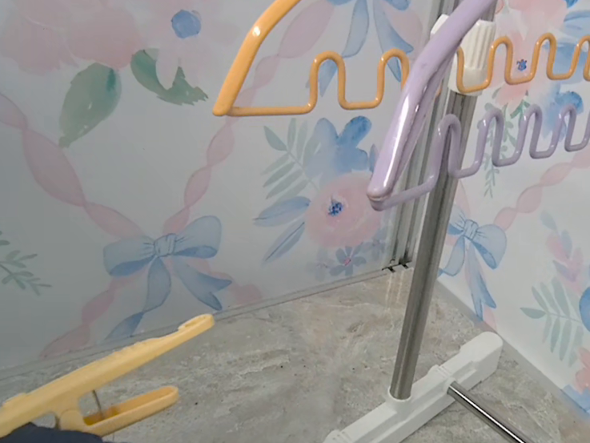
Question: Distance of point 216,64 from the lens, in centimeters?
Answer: 65 cm

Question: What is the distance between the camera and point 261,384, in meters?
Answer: 0.63 m

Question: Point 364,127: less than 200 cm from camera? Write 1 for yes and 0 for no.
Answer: 1

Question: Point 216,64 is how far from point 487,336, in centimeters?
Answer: 45 cm

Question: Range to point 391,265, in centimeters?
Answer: 91 cm

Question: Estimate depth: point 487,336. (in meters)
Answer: 0.66 m

